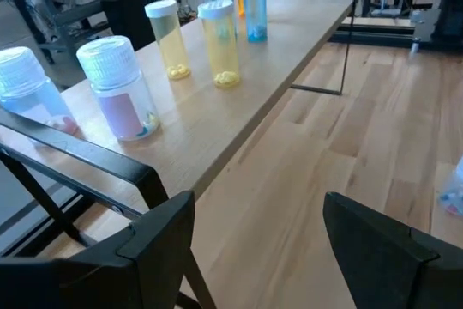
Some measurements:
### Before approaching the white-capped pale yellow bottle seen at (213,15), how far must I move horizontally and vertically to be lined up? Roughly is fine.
Move the gripper 3 centimetres left and 8 centimetres up.

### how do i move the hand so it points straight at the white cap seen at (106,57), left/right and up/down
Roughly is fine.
Shift 9 centimetres left and 5 centimetres up.

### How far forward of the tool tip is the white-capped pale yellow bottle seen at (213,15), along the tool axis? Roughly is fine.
Close to 13 centimetres.

